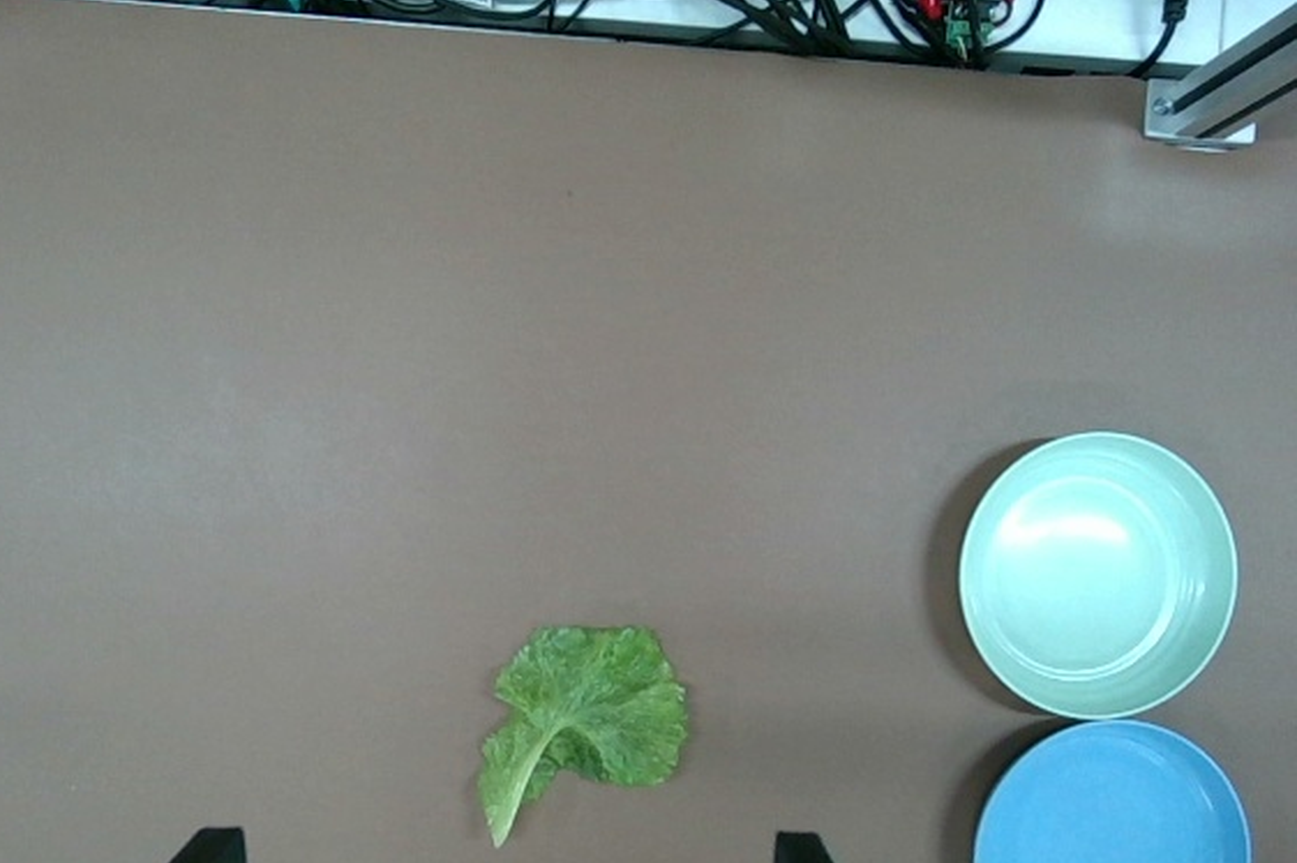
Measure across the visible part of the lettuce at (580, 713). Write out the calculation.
True size ~ 14.0 cm
Endpoints: (483, 752), (672, 678)
Size in the image = sqrt((672 - 483)**2 + (752 - 678)**2) = 203 px
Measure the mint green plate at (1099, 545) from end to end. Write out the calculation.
True size ~ 19.7 cm
Endpoints: (999, 676), (1200, 475)
Size in the image = sqrt((1200 - 999)**2 + (676 - 475)**2) = 284 px
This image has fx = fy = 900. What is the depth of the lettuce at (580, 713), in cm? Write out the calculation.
Distance from the camera = focal length * true size / size in the image = 900 * 14.0 / 203 = 62.1 cm
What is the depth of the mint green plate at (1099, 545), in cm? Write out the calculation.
Distance from the camera = focal length * true size / size in the image = 900 * 19.7 / 284 = 62.4 cm
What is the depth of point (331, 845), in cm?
61.5
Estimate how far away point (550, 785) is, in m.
0.62
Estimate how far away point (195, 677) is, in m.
0.61
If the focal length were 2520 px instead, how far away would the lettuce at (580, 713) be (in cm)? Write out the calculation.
Distance from the camera = focal length * true size / size in the image = 2520 * 14.0 / 203 = 173.8 cm
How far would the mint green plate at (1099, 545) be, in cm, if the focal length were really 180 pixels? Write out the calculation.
Distance from the camera = focal length * true size / size in the image = 180 * 19.7 / 284 = 12.5 cm
